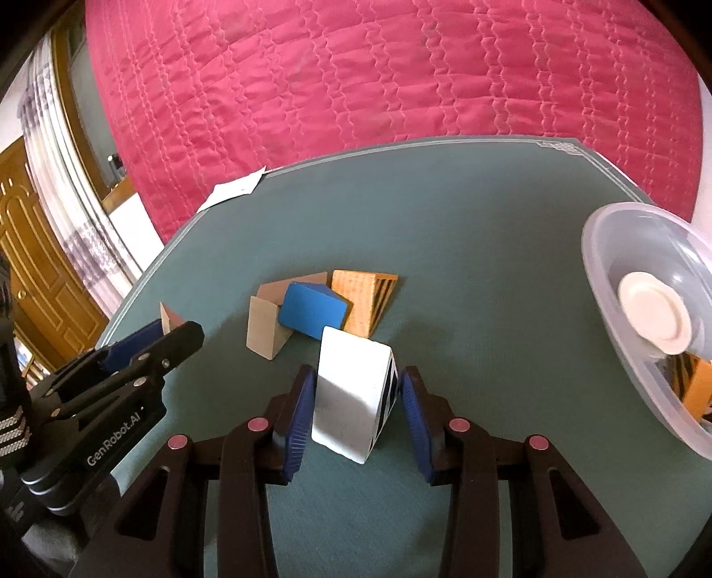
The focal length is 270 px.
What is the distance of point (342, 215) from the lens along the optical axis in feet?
0.93

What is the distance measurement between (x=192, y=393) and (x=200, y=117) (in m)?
0.62

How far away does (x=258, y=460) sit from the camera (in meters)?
0.07

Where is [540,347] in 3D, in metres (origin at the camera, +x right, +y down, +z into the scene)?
(0.104, 0.027, 0.129)

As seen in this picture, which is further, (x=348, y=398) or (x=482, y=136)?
(x=482, y=136)

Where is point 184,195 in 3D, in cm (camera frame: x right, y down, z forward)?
(-48.3, -29.5, 61.8)

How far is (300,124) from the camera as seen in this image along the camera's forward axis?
1.492 ft

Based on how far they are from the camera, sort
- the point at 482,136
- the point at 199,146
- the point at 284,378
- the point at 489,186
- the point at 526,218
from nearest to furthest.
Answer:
the point at 284,378
the point at 526,218
the point at 489,186
the point at 482,136
the point at 199,146

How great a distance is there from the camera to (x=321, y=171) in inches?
16.24

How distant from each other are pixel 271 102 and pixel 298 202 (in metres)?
0.29

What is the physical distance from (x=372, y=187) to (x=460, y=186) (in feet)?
0.35

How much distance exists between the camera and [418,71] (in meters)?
0.34

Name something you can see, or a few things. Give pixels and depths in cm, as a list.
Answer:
- counter (445, 231): 22.1 cm
- white block (349, 391): 10.7 cm
- quilt (378, 76): 36.6 cm

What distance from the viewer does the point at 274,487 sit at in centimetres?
11.5

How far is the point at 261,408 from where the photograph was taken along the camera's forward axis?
0.15 meters

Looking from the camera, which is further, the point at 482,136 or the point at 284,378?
the point at 482,136

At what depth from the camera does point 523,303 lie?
0.499 ft

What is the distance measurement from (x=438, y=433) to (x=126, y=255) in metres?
2.15
